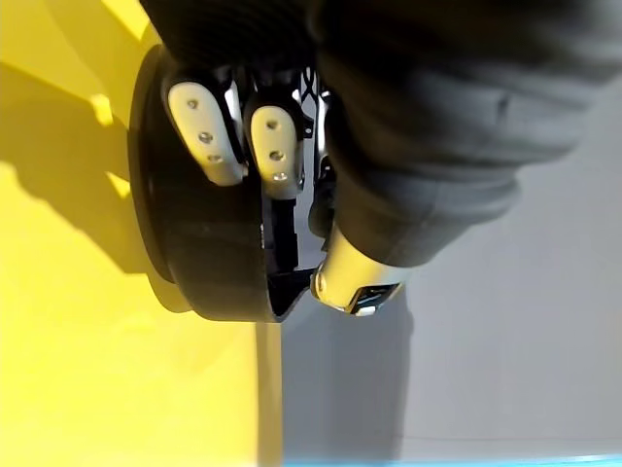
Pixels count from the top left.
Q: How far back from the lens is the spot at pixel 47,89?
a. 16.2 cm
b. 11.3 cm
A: b
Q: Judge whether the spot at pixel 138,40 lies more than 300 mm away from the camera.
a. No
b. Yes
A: a
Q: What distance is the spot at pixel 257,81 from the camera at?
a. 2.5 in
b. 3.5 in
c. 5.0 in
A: b
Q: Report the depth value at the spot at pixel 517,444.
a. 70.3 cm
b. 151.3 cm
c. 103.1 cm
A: a
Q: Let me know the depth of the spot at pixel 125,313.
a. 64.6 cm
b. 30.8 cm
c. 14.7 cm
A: c
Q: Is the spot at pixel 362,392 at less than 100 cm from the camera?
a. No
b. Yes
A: b
